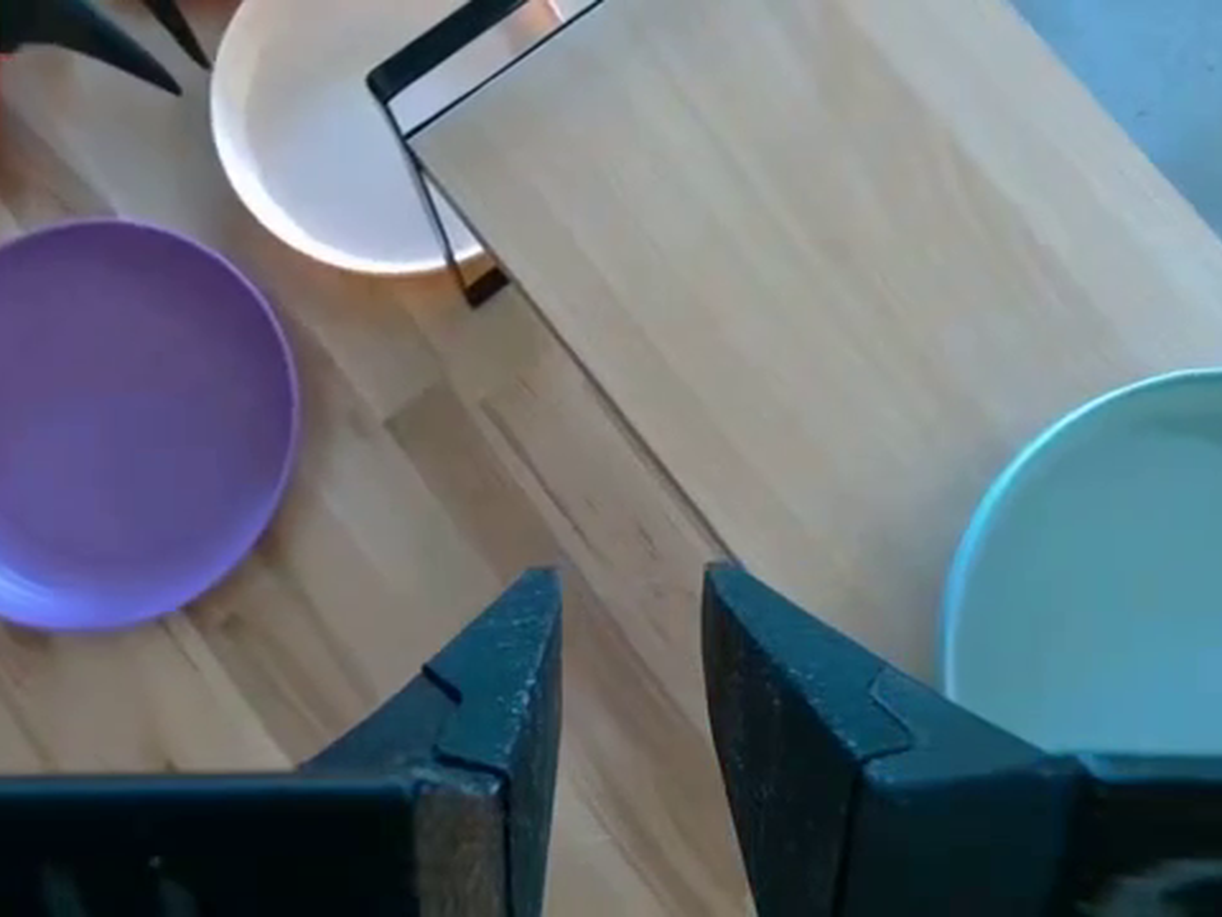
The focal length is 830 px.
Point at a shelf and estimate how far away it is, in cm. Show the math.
Location: (823, 281)
Edges: (645, 443), (1088, 92)
Apparent size = √((1088 − 645)² + (443 − 92)²) = 565 px
Physical size ≈ 19.7 cm
Distance from the camera = focal length × physical size ÷ apparent size = 830 × 19.7 ÷ 565 = 28.9 cm
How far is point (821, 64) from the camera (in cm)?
28.2
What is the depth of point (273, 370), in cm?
40.2
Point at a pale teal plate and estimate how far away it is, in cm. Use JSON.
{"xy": [1154, 561], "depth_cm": 26.2}
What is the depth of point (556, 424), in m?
0.417
